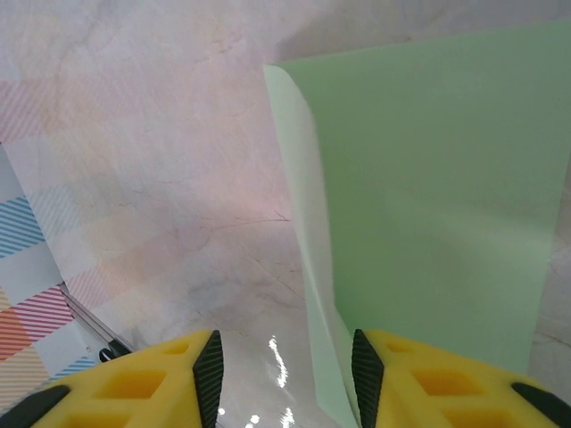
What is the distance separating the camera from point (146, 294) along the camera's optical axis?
34.2 centimetres

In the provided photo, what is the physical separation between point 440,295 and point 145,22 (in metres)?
0.189

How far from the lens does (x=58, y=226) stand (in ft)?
1.547

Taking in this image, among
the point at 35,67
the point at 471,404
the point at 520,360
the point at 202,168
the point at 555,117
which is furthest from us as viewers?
the point at 35,67

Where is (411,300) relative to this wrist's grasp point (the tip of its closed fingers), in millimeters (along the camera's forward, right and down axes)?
(45, 50, -1)

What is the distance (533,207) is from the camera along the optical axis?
0.098 meters

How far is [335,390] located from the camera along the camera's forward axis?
0.197 metres

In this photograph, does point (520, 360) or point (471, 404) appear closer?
point (471, 404)

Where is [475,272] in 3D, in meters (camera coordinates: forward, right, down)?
(0.117, 0.065, 0.019)

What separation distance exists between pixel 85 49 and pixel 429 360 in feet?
0.877

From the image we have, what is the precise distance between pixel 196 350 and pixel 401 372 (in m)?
0.043

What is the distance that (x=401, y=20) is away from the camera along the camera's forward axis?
0.102 metres

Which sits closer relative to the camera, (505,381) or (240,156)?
(505,381)

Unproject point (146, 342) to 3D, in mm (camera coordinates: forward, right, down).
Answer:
(410, -158, 150)

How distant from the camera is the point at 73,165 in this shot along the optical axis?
1.100ft

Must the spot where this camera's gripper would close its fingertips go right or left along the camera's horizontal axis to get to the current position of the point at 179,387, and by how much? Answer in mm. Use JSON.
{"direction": "left", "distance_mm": 20}

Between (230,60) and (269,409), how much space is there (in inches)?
9.50

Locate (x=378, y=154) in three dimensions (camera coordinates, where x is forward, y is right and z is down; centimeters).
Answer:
(12.3, 3.4, -2.1)

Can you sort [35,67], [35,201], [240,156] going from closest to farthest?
1. [240,156]
2. [35,67]
3. [35,201]

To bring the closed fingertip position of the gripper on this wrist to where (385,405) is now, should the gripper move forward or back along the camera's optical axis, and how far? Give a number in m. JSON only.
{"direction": "back", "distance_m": 0.027}

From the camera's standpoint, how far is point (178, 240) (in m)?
0.251

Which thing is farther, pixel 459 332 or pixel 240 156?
pixel 240 156

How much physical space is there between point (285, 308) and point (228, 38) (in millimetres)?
139

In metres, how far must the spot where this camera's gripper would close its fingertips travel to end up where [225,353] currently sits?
0.202

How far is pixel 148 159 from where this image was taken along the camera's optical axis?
23.3cm

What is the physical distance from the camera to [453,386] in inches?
2.67

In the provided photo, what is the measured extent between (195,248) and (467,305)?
0.169 meters
